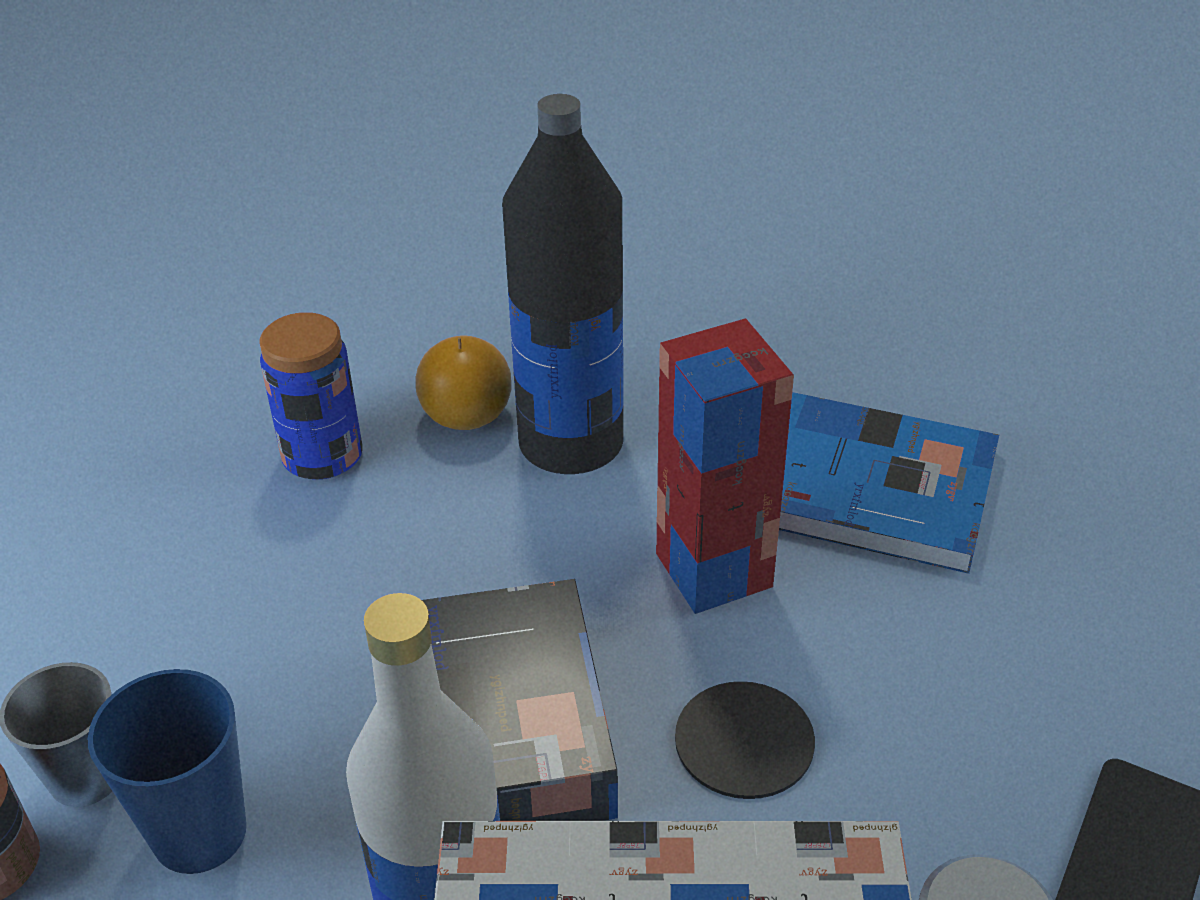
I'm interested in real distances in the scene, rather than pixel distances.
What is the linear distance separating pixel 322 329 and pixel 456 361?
115mm

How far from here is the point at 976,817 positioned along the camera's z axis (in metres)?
0.946

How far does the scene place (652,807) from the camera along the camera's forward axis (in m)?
0.955

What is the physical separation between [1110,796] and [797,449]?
365 mm

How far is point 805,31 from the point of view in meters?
1.759

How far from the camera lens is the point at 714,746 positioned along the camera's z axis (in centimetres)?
98.5

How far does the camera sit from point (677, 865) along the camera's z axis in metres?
0.580

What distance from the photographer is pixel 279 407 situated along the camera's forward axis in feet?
3.731

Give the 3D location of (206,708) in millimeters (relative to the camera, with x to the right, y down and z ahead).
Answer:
(-245, 161, 912)

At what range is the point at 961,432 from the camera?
119.0 centimetres

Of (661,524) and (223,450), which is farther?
(223,450)

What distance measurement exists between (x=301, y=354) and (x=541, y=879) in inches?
24.28

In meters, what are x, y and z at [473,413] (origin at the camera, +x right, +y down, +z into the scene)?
(-0.103, -0.030, 1.192)

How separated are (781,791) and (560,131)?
1.545 feet

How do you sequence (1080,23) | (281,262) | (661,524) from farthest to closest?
(1080,23)
(281,262)
(661,524)

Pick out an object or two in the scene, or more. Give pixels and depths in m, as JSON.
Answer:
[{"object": "coaster", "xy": [744, 740], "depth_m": 0.988}, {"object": "cup", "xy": [168, 745], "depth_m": 0.930}]

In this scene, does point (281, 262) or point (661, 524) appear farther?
point (281, 262)

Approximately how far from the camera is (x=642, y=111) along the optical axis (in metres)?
1.622
